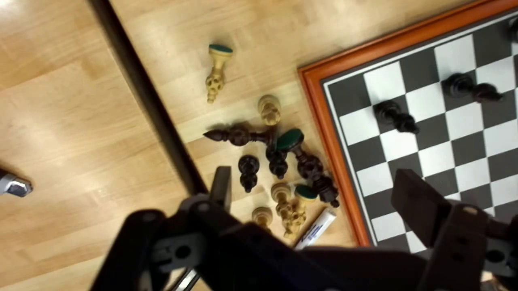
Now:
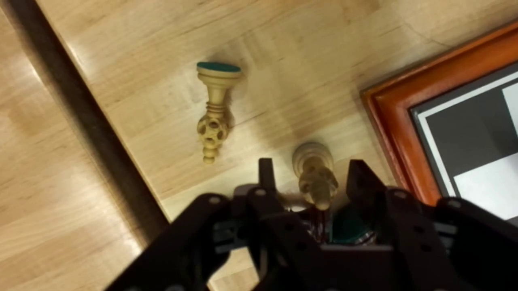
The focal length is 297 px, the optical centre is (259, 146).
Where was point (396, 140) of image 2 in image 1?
[313, 97]
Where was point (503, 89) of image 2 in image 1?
[364, 74]
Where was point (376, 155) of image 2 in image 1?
[303, 104]
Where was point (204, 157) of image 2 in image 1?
[208, 99]
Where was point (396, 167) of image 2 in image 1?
[313, 112]
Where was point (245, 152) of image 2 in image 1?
[231, 98]
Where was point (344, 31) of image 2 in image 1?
[291, 34]
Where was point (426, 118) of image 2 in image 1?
[328, 85]
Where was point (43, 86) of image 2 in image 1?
[107, 47]
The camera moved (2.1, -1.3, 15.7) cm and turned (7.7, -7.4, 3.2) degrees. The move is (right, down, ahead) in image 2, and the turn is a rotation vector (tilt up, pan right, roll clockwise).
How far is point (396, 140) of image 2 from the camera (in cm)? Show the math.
Match in image 1: (313, 97)
Lens distortion: small
Corrected for the turn = (313, 97) rotated by (-7.7, 7.4, -3.2) degrees = (351, 132)
Disparity in x = 351 − 396 = -45 px
Pixels from centre = 351 − 259 = 92 px
Depth = (focal length × move right − pixels from centre × move ahead) / disparity = (297 × 2.1 − 92 × 15.7) / (-45) = (623.7 − 1444.4) / (-45) = -820.7 / (-45) = 18.2 cm
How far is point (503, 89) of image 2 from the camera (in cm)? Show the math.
Match in image 1: (364, 74)
Lens distortion: small
Corrected for the turn = (364, 74) rotated by (-7.7, 7.4, -3.2) degrees = (403, 105)
Disparity in x = 403 − 503 = -100 px
Pixels from centre = 403 − 259 = 144 px
Depth = (focal length × move right − pixels from centre × move ahead) / disparity = (297 × 2.1 − 144 × 15.7) / (-100) = (623.7 − 2260.8) / (-100) = -1637.1 / (-100) = 16.4 cm
